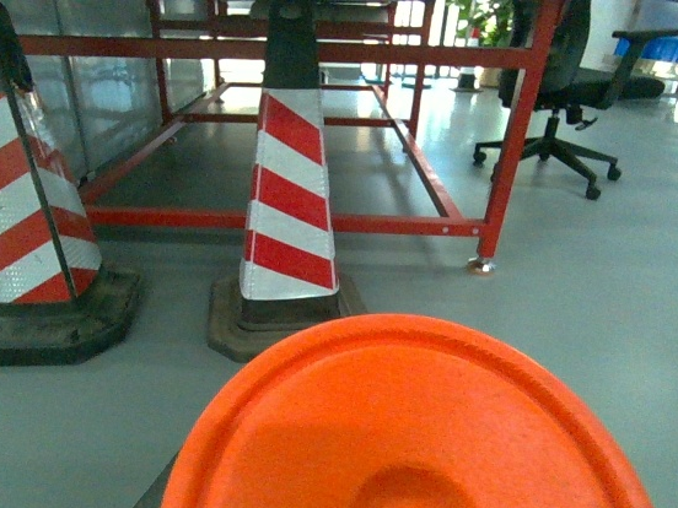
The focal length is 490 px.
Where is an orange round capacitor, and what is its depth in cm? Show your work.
Location: (409, 459)
Edges: (179, 451), (622, 451)
Size in pixels = 622 − 179 = 443 px
True size ≈ 7.0 cm
Distance from the camera = focal length × true size / size in pixels = 490 × 7.0 / 443 = 7.7 cm
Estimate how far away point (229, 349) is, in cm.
103.3
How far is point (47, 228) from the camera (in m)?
0.957
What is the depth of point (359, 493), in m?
0.079
